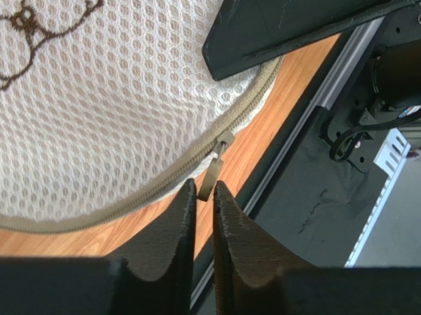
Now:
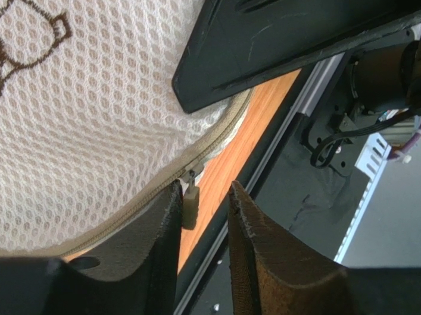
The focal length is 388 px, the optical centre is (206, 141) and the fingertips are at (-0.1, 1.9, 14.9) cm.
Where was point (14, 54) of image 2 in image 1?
[46, 23]
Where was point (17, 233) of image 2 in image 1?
[45, 204]
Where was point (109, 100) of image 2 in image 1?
[140, 69]
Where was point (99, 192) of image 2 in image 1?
[126, 163]
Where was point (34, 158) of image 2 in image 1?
[62, 129]
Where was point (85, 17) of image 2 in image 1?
out of view
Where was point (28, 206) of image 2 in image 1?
[55, 177]
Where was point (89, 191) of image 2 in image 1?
[116, 162]
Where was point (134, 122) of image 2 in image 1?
[165, 90]
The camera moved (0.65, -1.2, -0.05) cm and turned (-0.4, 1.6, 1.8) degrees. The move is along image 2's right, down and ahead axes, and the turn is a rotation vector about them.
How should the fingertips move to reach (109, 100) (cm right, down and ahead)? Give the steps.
Same point in image 1: (140, 69)
Lens distortion: small
With the camera's turn undone = (140, 69) rotated by (0.4, -1.6, -1.8) degrees = (126, 68)
Disparity in y = 68 - 100 = -32 px
Pixels from centre = 68 - 141 = -73 px
Depth = (focal length · move down - pixels from centre · move ahead) / disparity = (388 · (-1.2) - (-73) · (-0.05)) / (-32) = (-465.6 - 3.65) / (-32) = -469.25 / (-32) = 14.7 cm
Right of the camera = (x - centre x) · depth / focal length = (109 - 206) · 14.7 / 388 = -3.7 cm
Down from the camera = (y - centre y) · depth / focal length = (100 - 141) · 14.7 / 388 = -1.6 cm
From the fingertips = (right, down, depth) - fingertips = (-3.7, -1.6, 14.7) - (-0.1, 1.9, 14.9) = (-3.6, -3.5, -0.2) cm
Between the fingers? no
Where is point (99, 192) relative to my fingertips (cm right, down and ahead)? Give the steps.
Same point in image 1: (126, 163)
Lens distortion: small
With the camera's turn undone = (126, 163) rotated by (0.4, -1.6, -1.8) degrees = (115, 163)
Disparity in y = 163 - 192 = -29 px
Pixels from centre = 163 - 141 = 22 px
Depth = (focal length · move down - pixels from centre · move ahead) / disparity = (388 · (-1.2) - 22 · (-0.05)) / (-29) = (-465.6 - (-1.1)) / (-29) = -464.5 / (-29) = 16.0 cm
Right of the camera = (x - centre x) · depth / focal length = (99 - 206) · 16.0 / 388 = -4.4 cm
Down from the camera = (y - centre y) · depth / focal length = (192 - 141) · 16.0 / 388 = 2.1 cm
From the fingertips = (right, down, depth) - fingertips = (-4.4, 2.1, 16.0) - (-0.1, 1.9, 14.9) = (-4.3, 0.2, 1.1) cm
Between the fingers? maybe
